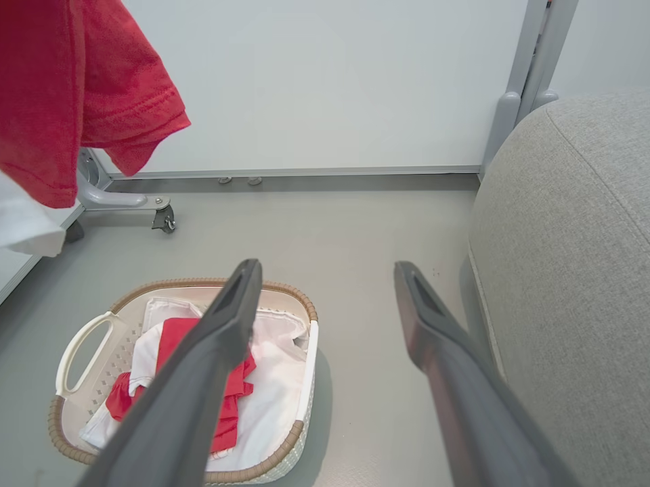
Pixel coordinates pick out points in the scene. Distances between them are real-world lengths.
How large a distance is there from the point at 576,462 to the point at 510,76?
23.97 inches

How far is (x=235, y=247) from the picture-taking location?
28.33 inches

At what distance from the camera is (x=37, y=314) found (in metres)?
0.639

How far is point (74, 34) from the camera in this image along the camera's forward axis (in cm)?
12.1

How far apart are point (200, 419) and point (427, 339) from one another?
0.053 metres

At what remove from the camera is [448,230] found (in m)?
0.700

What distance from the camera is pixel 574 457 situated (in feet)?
0.788

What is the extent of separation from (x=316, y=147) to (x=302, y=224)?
0.177m

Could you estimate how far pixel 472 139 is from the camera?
0.691m

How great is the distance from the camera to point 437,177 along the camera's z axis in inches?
32.78

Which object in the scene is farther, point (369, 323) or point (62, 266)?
point (62, 266)

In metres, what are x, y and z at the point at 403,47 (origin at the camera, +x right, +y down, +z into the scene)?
(0.139, -0.347, 0.584)

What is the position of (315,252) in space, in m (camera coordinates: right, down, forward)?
(-0.020, 0.019, 0.691)

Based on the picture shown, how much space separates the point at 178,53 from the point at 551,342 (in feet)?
2.410

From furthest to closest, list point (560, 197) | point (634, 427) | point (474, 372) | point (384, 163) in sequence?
point (384, 163) > point (560, 197) > point (634, 427) > point (474, 372)

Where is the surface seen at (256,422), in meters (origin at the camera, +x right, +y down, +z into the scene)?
(-0.084, 0.221, 0.405)

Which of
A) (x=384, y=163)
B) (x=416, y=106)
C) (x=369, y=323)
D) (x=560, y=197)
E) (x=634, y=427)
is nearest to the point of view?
(x=634, y=427)

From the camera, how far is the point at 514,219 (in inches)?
14.17

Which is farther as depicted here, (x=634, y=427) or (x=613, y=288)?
(x=613, y=288)

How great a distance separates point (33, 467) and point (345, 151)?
2.498 feet

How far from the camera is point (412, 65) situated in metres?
0.603

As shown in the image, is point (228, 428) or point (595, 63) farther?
point (595, 63)

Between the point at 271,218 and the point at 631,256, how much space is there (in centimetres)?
64.9
